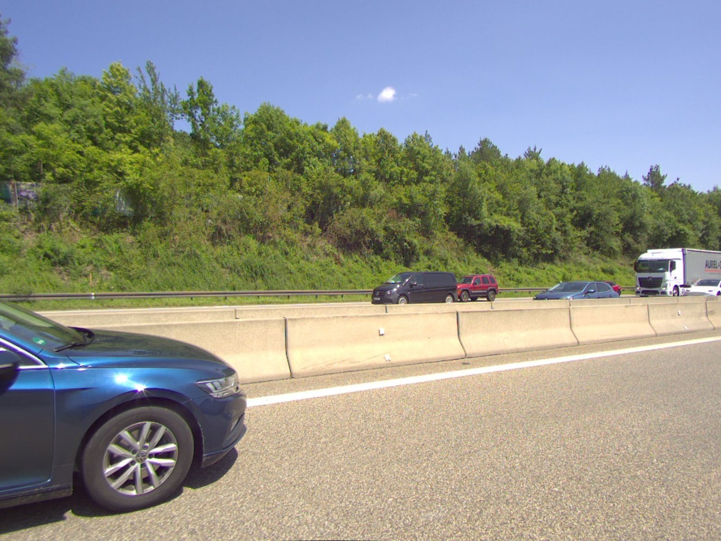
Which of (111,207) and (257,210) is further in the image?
(257,210)

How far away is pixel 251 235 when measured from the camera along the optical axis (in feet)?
123

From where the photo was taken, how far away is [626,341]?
411 inches

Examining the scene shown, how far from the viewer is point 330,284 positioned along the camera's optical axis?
97.8ft

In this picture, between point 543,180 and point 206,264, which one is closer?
point 206,264

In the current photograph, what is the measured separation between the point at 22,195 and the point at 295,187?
835 inches

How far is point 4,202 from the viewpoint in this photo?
2848cm

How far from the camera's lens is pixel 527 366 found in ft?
24.0

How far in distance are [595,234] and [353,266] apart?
42645mm

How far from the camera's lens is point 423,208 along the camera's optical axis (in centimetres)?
4777

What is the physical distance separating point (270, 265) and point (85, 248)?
1259cm

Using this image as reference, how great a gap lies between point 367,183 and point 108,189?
2328 cm

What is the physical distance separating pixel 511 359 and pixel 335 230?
32900mm

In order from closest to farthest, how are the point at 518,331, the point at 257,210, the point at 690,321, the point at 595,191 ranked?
the point at 518,331, the point at 690,321, the point at 257,210, the point at 595,191

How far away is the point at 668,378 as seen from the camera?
6.76 metres

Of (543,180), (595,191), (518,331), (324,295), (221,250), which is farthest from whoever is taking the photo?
(595,191)

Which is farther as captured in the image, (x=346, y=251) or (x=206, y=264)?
(x=346, y=251)

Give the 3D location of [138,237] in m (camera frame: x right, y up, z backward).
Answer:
(-15.85, 2.27, -30.77)

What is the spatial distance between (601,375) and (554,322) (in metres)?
3.29

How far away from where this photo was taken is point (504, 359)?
780 cm

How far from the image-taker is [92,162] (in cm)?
3262

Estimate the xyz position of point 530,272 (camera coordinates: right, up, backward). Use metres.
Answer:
(18.60, -0.24, -49.96)

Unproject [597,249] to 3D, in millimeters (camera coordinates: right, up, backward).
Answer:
(33425, 2916, -64980)
